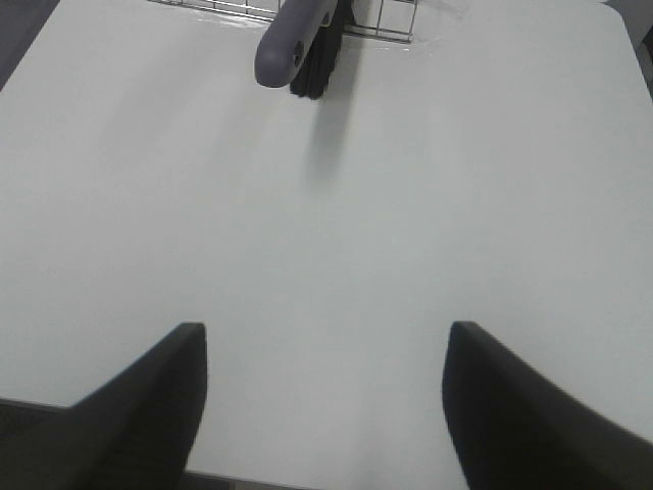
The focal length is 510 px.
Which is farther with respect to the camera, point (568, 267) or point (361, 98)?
point (361, 98)

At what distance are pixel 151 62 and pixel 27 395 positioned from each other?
0.330 m

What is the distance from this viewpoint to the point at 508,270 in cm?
40.9

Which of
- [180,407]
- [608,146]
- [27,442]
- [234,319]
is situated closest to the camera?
[27,442]

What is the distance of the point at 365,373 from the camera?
13.82 inches

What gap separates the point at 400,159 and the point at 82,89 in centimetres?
30.6

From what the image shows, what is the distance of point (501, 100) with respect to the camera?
0.525 meters

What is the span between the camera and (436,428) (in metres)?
0.334

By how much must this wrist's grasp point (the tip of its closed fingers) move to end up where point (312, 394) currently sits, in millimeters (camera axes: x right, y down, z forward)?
(-9, 80, 220)

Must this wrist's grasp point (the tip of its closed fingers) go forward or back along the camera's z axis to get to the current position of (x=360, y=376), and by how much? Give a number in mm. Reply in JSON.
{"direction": "forward", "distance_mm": 229}

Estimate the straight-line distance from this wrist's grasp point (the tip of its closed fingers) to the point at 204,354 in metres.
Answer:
0.028

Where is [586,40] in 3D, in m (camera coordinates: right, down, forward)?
(0.299, -0.216, 0.595)

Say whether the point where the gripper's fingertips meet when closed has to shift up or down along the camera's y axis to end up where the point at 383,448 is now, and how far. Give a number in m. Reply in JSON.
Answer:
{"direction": "down", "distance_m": 0.108}

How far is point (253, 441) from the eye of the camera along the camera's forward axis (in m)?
0.321

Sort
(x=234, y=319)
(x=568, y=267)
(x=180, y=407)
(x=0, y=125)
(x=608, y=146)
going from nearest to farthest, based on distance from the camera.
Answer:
(x=180, y=407)
(x=234, y=319)
(x=568, y=267)
(x=0, y=125)
(x=608, y=146)

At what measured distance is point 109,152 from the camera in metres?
0.444

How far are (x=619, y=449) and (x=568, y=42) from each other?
24.42 inches

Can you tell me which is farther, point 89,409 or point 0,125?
point 0,125

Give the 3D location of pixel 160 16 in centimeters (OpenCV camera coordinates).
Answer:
(-17.9, -22.8, 55.7)

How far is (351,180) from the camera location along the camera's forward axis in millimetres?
449

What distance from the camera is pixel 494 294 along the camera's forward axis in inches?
15.54

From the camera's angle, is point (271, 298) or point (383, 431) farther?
point (271, 298)

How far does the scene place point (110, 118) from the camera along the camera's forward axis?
46.7 centimetres

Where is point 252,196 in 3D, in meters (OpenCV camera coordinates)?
(-0.062, -0.026, 0.430)

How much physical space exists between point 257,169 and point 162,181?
8.0 cm

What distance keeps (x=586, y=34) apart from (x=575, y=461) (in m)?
0.651

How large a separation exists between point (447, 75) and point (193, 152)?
278 millimetres
